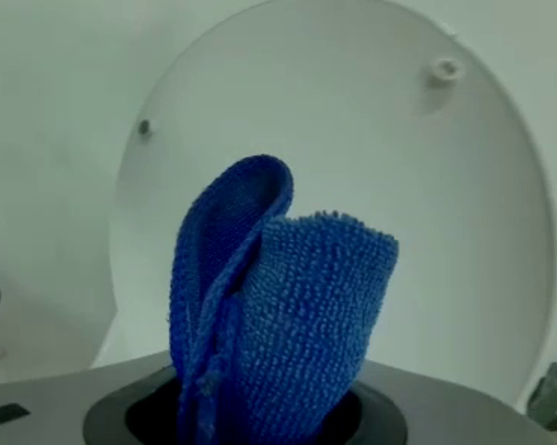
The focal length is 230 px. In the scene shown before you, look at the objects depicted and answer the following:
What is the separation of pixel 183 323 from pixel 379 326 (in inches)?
6.33

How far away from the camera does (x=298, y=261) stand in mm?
54

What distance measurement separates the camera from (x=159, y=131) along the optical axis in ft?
0.692

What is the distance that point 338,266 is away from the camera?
0.052 m

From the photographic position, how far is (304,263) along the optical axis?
2.12 inches

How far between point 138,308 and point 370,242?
0.288 m

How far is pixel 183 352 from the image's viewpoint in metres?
0.063

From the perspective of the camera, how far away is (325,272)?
2.06 inches

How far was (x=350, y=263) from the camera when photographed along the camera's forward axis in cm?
5.3

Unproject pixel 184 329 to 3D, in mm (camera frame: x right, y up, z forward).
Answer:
(-30, -35, 65)

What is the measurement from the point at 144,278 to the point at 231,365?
0.244 meters

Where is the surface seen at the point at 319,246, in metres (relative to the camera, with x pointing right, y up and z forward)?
(0.010, -0.006, 0.053)

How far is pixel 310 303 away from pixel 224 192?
5.1cm

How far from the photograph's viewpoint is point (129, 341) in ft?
0.752

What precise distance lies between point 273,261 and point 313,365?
0.088ft

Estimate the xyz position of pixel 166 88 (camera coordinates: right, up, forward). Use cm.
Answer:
(-11.2, 14.2, 20.2)

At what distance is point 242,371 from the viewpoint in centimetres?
4.8
